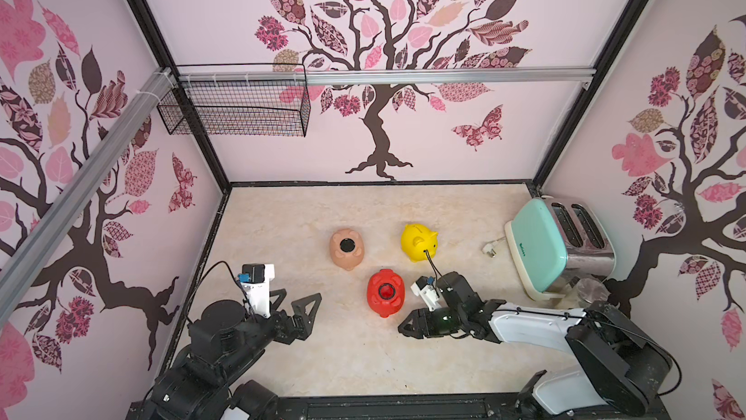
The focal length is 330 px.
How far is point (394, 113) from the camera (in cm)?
107.0
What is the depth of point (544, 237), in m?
0.88
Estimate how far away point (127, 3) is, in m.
0.77
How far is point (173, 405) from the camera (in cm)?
43.4
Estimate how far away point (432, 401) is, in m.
0.79
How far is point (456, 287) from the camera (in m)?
0.71
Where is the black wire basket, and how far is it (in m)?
(201, 110), 1.227 m
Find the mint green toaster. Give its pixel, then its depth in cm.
(555, 244), 85.1 cm
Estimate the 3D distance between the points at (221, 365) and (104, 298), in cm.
43.0
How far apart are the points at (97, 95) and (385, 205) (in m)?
0.82
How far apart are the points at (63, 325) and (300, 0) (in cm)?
85.5
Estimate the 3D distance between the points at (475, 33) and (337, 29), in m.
0.37
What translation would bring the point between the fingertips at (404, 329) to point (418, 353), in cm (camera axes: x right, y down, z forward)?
3.7, 6.2, 0.2
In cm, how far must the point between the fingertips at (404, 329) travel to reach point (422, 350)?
7.5
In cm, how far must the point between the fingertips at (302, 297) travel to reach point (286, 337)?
10.8
